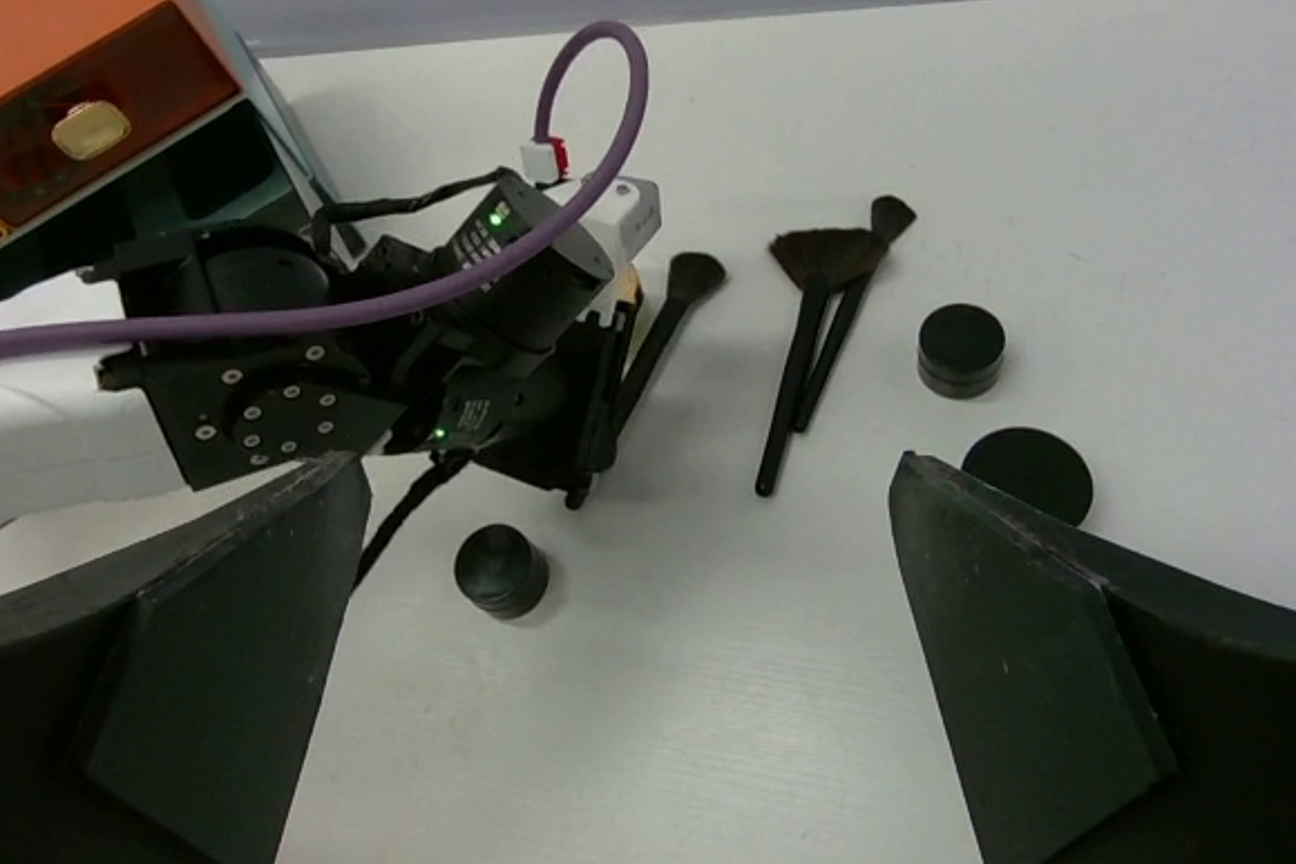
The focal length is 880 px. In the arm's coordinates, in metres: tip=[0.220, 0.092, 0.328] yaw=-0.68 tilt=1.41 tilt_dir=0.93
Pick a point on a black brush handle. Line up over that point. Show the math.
Black brush handle: pixel (816, 291)
Going straight down, the gripper lands at: (794, 745)
Offset right in the image: about 0.038 m
Offset up in the image: about 0.257 m
Image right, in the arm's axes = (cos(yaw), sin(yaw)) = (cos(-0.68), sin(-0.68)) = (0.778, -0.629)
Image up, in the arm's axes = (-sin(yaw), cos(yaw)) = (0.629, 0.778)
Move = offset right * image right + offset up * image up = 0.038 * (0.778, -0.629) + 0.257 * (0.629, 0.778) = (0.191, 0.176) m
Goal = tip + move = (0.220, 0.092) + (0.191, 0.176) = (0.411, 0.268) m
Distance to move = sqrt(0.191^2 + 0.176^2) = 0.260 m
Lined up before moving (within 0.02 m)? 0.260 >= 0.02, so no
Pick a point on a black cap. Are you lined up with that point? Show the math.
Black cap: pixel (959, 340)
Going straight down, the gripper lands at: (794, 745)
Offset right in the image: about 0.110 m
Offset up in the image: about 0.197 m
Image right, in the arm's axes = (cos(yaw), sin(yaw)) = (cos(-0.68), sin(-0.68)) = (0.778, -0.629)
Image up, in the arm's axes = (-sin(yaw), cos(yaw)) = (0.629, 0.778)
Move = offset right * image right + offset up * image up = 0.110 * (0.778, -0.629) + 0.197 * (0.629, 0.778) = (0.209, 0.084) m
Goal = tip + move = (0.220, 0.092) + (0.209, 0.084) = (0.429, 0.176) m
Distance to move = sqrt(0.209^2 + 0.084^2) = 0.225 m
Lined up (within 0.02 m)? 0.225 >= 0.02, so no
